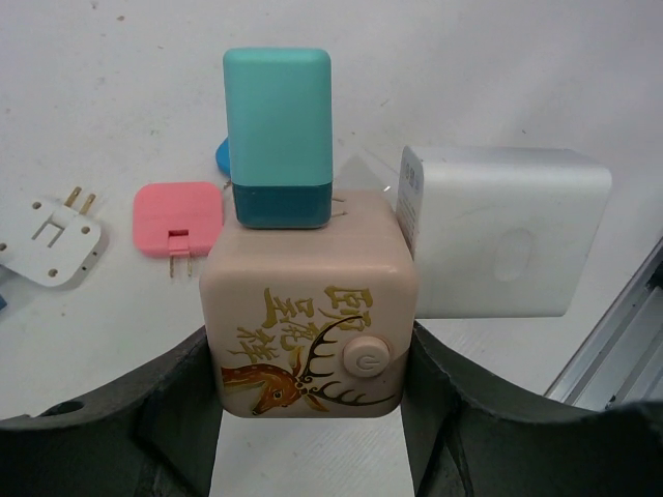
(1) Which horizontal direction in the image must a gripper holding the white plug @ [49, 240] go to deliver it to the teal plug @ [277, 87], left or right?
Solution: right
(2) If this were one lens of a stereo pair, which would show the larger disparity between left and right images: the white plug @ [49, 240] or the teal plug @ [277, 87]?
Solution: the teal plug
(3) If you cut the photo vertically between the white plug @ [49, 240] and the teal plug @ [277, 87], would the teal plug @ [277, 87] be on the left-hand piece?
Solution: no
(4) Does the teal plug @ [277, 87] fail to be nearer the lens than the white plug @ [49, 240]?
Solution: no
